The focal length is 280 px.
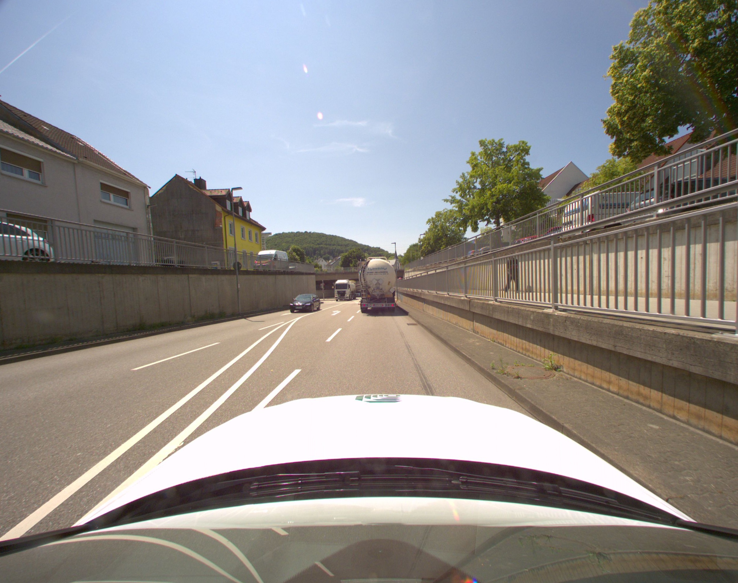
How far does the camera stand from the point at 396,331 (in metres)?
10.6

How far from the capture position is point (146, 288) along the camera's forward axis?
11.5m

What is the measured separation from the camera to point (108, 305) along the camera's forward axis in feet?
32.3

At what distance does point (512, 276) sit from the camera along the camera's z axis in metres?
6.26

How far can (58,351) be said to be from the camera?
735 centimetres

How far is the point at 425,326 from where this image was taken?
36.8 ft

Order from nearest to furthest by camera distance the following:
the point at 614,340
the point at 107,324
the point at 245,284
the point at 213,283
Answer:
1. the point at 614,340
2. the point at 107,324
3. the point at 213,283
4. the point at 245,284

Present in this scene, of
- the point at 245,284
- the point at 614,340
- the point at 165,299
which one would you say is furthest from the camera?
the point at 245,284

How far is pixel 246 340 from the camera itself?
9205 millimetres

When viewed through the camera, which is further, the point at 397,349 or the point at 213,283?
the point at 213,283

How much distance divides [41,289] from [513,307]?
12.7 meters

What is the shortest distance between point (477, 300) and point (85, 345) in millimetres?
11481

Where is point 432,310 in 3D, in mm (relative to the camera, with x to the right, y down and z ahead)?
(3213, 1162, 15304)

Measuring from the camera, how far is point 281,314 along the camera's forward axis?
68.0ft

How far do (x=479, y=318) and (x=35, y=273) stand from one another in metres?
12.6

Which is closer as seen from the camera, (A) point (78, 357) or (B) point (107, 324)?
(A) point (78, 357)

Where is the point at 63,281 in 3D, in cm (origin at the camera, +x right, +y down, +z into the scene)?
(-953, -26, 846)

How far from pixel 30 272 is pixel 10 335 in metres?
1.71

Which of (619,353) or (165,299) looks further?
(165,299)

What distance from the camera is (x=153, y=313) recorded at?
465 inches

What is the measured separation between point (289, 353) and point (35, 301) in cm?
760

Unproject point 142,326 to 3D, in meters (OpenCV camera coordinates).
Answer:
(-9.35, 1.47, 11.15)

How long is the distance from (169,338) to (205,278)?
640cm
